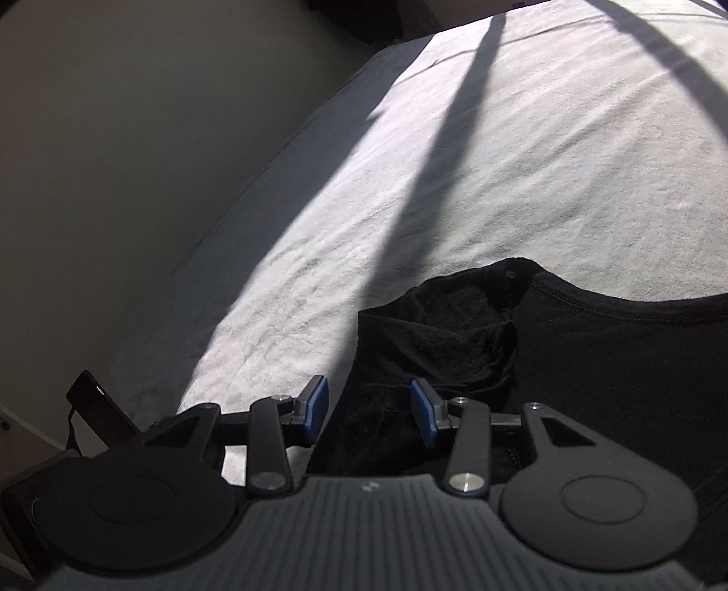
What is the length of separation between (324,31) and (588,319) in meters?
2.298

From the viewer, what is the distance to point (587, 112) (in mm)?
258

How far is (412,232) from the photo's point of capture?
310mm

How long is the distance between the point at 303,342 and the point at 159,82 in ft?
5.231

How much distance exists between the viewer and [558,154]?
0.254 meters

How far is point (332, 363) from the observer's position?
0.271m

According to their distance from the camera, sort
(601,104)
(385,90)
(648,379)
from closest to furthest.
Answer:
(648,379) < (601,104) < (385,90)

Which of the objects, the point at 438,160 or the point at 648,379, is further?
the point at 438,160

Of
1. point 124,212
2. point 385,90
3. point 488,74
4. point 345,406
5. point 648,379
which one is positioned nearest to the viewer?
point 648,379

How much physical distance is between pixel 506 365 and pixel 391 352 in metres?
0.080

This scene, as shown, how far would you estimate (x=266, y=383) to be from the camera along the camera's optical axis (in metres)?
0.305

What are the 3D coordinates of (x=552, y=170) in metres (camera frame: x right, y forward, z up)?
(0.161, 0.247, 0.114)

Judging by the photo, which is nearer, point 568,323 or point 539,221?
point 568,323

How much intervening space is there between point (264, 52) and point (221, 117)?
0.498 m

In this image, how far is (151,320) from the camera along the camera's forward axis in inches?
31.29

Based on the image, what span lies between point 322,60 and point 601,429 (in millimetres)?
2185

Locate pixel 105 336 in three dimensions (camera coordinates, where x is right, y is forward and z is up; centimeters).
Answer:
(-104.2, 104.8, -13.8)

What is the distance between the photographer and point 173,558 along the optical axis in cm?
3.4

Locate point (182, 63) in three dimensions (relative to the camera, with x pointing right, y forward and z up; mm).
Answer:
(-894, 1144, 1151)

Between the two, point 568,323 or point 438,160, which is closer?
point 568,323

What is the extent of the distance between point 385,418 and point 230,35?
6.501ft

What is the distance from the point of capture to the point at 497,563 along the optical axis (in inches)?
1.45

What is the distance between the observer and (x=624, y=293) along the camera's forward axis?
0.155 metres
